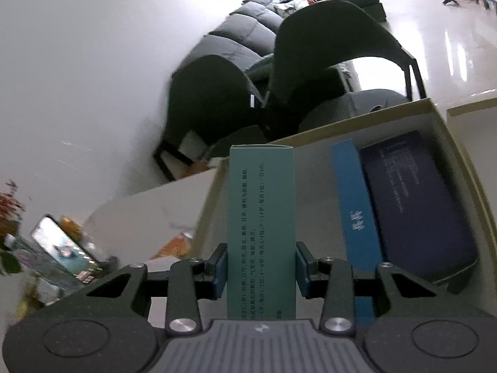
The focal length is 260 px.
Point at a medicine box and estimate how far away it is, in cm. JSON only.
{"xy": [261, 224], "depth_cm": 12.8}
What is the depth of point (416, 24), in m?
1.994
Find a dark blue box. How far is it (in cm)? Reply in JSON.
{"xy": [414, 206], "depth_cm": 18.2}
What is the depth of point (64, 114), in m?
0.718
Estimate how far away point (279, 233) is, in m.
0.123
